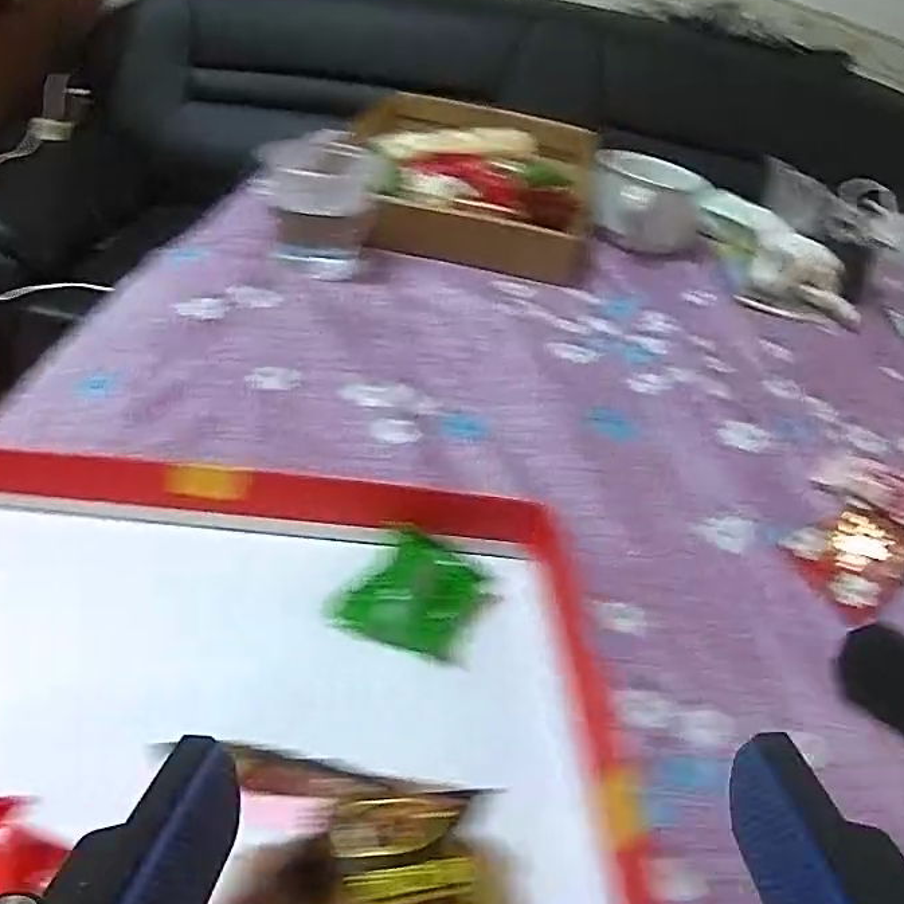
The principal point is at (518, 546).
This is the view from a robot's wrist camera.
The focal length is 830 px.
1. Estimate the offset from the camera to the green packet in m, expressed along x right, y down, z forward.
-0.026, 0.024, 0.295
